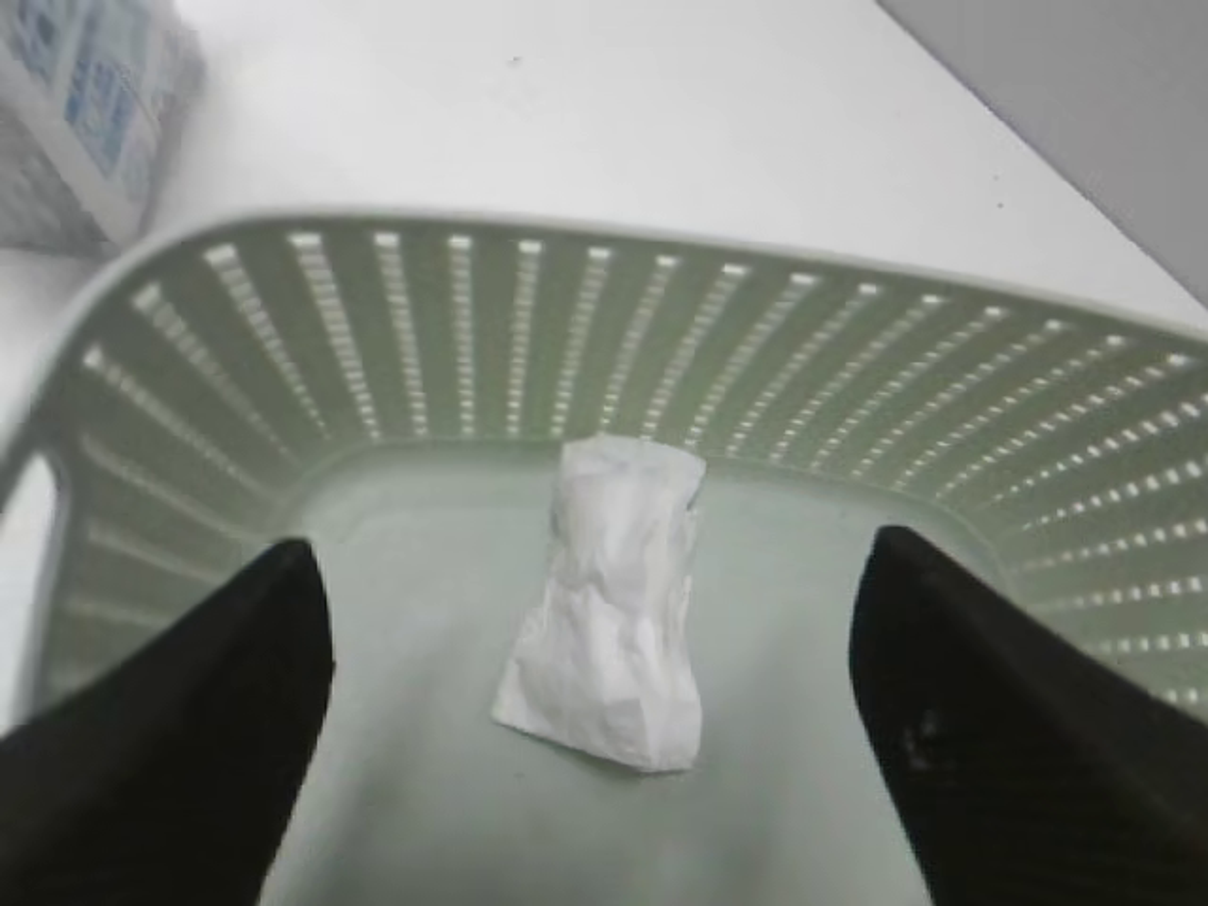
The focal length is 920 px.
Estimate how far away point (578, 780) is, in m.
0.203
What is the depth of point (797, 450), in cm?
21.6
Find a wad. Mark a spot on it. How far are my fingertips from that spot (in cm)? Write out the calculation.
Where the fingertips would meet: at (599, 612), depth ≈ 12.1 cm
Wad: at (587, 565), depth ≈ 19.5 cm
Ahead = object depth - fingertip depth = 19.5 - 12.1 = 7.4 cm
Right of the fingertips ≈ -0.3 cm
Down from the fingertips ≈ 0.6 cm
Distance = sqrt(ahead^2 + right^2 + down^2) = sqrt(7.4^2 + (-0.3)^2 + 0.6^2) = 7.4 cm
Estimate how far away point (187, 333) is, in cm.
14.6
